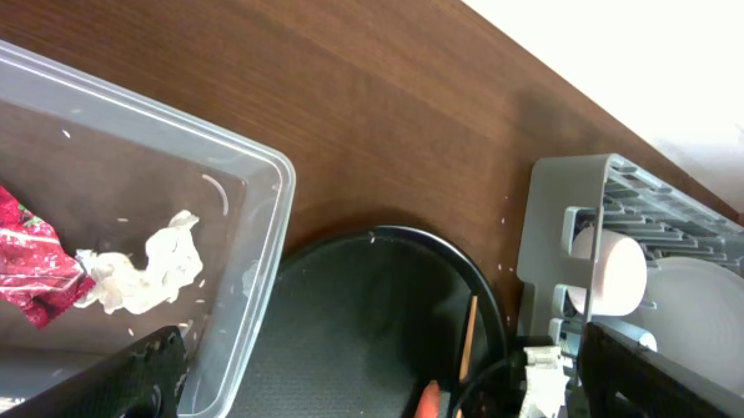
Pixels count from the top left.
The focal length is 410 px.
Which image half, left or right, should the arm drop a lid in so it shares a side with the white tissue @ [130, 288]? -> Left
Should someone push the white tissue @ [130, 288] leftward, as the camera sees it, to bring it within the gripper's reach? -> No
